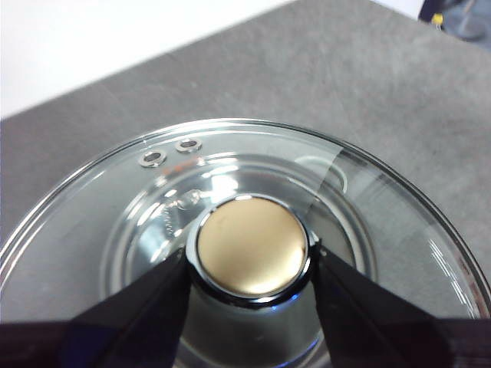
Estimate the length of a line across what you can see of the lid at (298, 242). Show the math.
Actual size ≈ 21.7 cm
Edges: (7, 242), (462, 242)
Size in pixels = 462 - 7 = 455 px
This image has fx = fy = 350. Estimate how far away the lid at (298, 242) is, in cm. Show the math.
Depth = focal length × actual size / size in pixels = 350 × 21.7 / 455 = 16.7 cm
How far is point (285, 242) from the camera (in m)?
0.112
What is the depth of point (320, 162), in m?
0.205
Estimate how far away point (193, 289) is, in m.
0.120
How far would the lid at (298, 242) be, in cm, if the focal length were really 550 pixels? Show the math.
Depth = focal length × actual size / size in pixels = 550 × 21.7 / 455 = 26.2 cm
